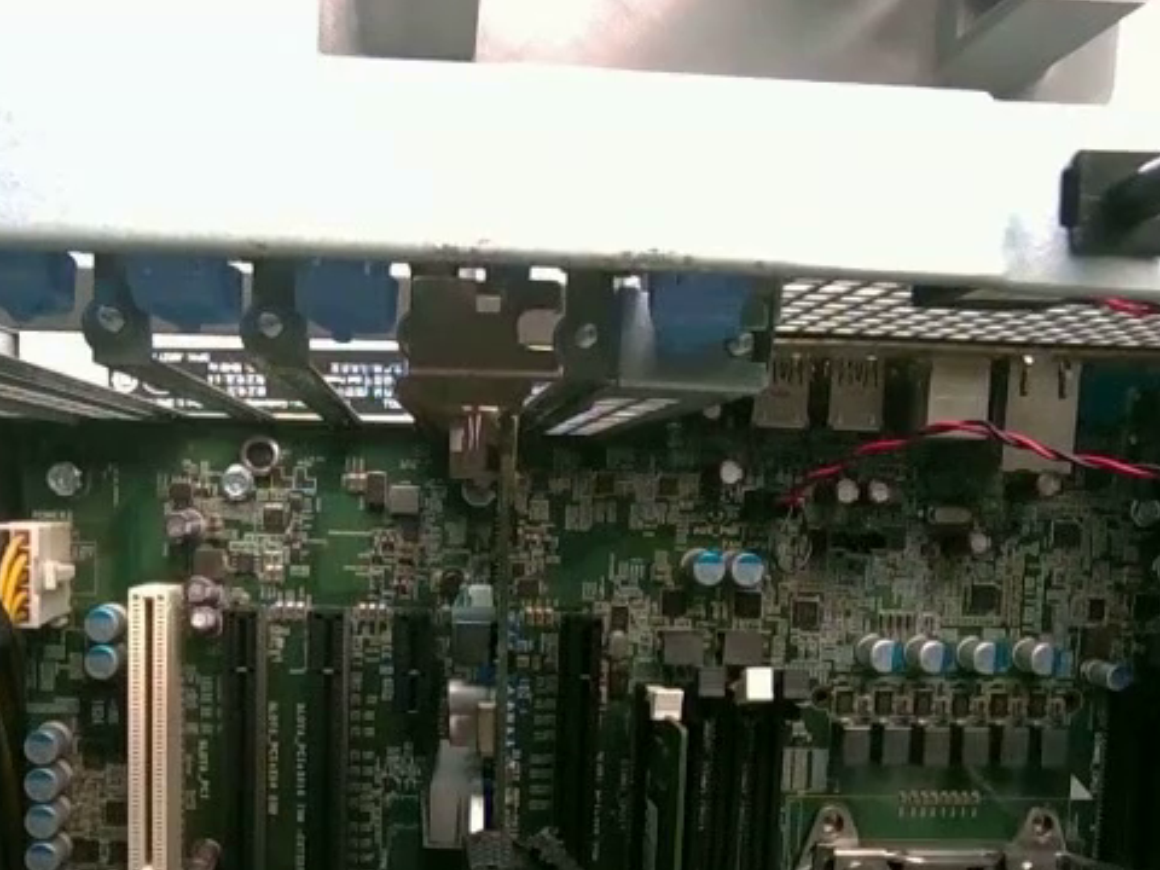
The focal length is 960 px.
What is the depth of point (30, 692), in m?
0.232
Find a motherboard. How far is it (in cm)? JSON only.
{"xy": [774, 687], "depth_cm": 22.5}
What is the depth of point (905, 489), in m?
0.236
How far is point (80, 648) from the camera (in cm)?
23.1
